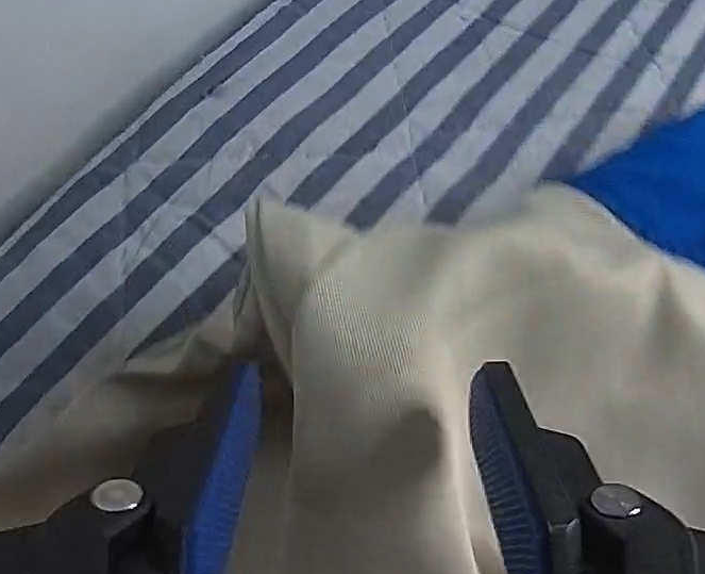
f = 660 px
Using depth, how far is the striped bed sheet at (351, 58) from the spot at pixel (414, 138), in millimeters?
49 mm
